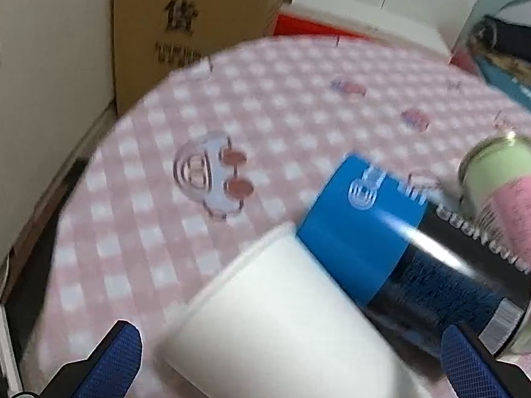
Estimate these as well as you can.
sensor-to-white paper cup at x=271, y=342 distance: 11.2 cm
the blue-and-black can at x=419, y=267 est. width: 5.8 cm
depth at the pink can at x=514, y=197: 20.0 cm
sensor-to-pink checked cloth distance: 24.6 cm
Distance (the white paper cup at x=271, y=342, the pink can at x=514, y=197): 17.3 cm
